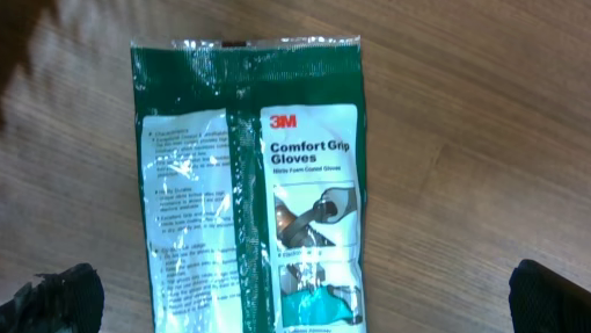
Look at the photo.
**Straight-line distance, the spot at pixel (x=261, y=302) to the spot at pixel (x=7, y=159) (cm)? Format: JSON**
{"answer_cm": 17.2}

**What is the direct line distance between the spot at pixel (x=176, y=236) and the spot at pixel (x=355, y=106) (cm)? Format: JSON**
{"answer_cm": 13.4}

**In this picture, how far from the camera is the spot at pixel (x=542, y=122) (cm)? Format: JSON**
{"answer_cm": 26.1}

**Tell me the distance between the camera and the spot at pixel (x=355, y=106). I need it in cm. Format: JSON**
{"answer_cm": 23.8}

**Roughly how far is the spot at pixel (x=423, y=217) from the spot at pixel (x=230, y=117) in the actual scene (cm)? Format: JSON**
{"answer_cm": 14.4}

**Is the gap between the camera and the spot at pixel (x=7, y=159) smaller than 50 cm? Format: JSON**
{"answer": true}

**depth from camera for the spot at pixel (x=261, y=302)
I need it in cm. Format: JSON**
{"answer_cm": 22.9}

